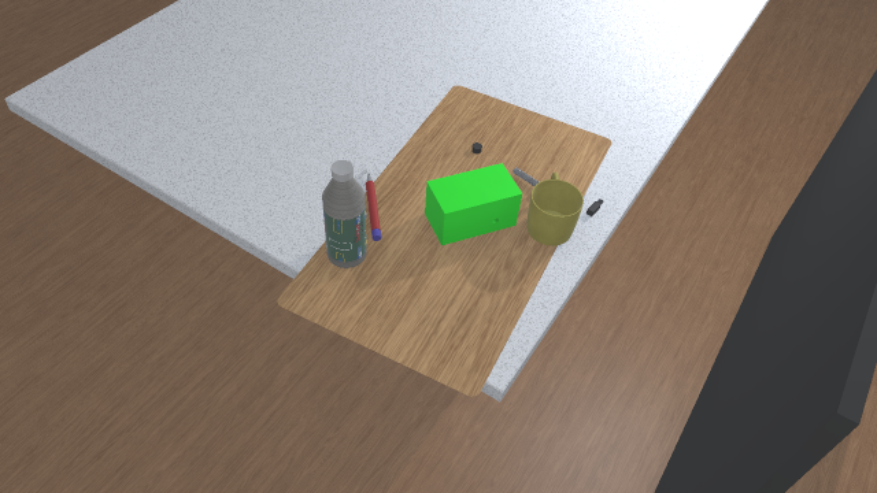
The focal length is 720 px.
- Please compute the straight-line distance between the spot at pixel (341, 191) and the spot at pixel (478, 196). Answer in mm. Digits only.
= 229
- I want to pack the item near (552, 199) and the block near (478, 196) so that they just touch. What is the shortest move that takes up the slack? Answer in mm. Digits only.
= 14
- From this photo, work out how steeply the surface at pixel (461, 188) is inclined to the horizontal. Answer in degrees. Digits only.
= 0
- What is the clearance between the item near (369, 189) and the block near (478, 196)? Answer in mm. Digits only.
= 76
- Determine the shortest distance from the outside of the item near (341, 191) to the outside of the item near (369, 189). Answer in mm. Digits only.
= 15
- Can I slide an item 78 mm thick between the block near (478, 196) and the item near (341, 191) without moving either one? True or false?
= true
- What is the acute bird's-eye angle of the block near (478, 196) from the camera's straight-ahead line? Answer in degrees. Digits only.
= 64
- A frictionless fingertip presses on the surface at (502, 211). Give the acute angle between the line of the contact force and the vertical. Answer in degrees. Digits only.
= 89
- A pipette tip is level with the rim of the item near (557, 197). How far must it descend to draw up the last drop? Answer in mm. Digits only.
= 67
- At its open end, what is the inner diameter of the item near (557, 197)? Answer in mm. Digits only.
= 78
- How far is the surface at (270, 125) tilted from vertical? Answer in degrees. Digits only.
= 90
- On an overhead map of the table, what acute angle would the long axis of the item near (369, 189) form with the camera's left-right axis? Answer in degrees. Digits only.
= 81
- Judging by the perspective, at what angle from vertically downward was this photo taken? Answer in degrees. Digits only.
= 41
